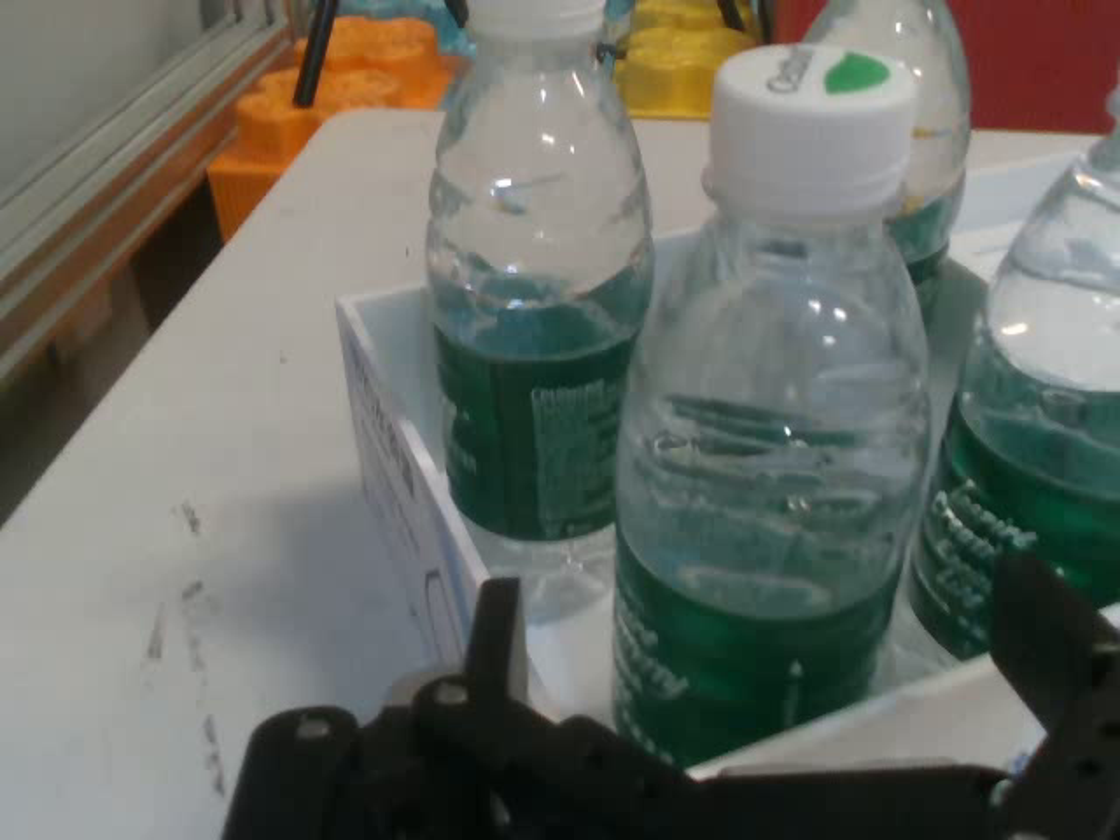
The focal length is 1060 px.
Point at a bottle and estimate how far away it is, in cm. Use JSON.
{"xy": [776, 433], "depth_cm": 18.4}
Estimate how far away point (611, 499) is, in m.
0.303
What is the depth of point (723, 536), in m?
0.195
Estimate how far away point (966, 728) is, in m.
0.219
